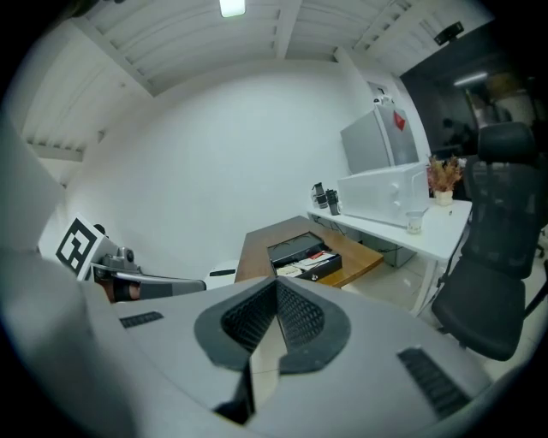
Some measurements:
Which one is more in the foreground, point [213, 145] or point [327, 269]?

Point [327, 269]

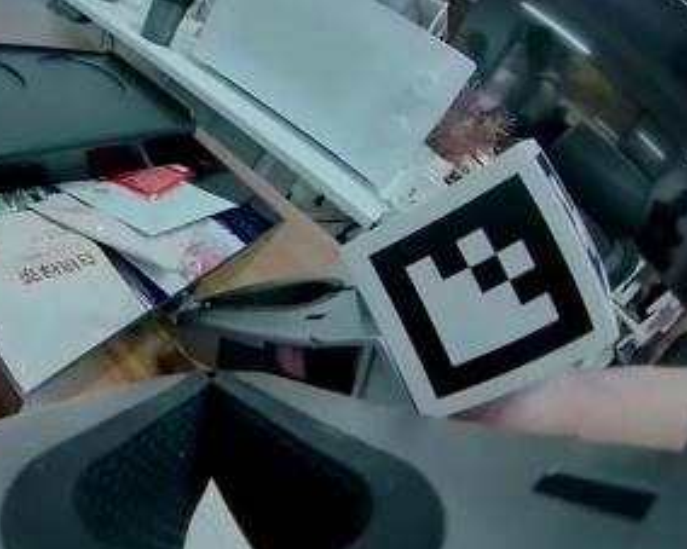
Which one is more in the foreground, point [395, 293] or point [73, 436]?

Point [73, 436]

